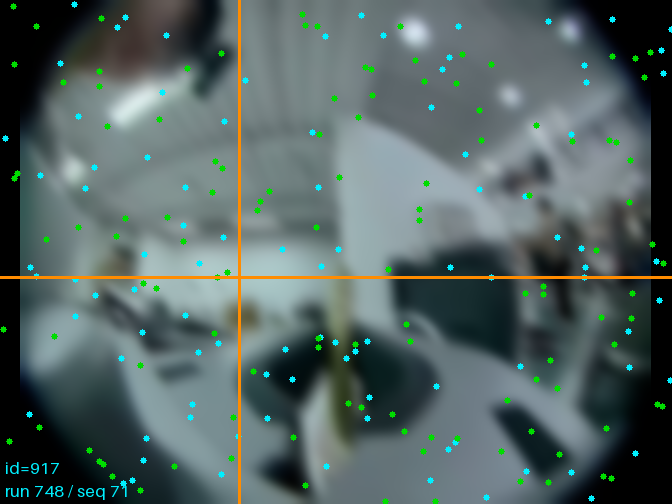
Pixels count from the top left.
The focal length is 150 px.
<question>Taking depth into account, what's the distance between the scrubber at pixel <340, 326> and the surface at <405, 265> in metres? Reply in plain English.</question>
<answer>It's about 0.68 m.</answer>
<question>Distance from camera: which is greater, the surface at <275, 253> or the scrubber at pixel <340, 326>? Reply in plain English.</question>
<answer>The more distant is the surface at <275, 253>.</answer>
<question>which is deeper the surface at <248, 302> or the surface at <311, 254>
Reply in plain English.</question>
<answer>Looks like the surface at <311, 254>.</answer>
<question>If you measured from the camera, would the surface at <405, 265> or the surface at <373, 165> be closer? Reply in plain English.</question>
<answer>The surface at <405, 265> is nearer.</answer>
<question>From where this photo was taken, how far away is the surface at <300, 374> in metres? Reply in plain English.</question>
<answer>Approximately 0.07 m.</answer>
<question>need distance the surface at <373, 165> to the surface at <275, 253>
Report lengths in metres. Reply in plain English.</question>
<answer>Around 3.99 m, point to point.</answer>
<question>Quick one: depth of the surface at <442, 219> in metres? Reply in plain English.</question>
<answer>Its depth is about 1.77 m.</answer>
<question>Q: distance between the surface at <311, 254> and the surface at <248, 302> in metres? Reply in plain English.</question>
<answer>Somewhere around 2.22 m.</answer>
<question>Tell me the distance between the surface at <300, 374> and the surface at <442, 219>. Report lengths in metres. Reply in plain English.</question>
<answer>Somewhere around 2.27 m.</answer>
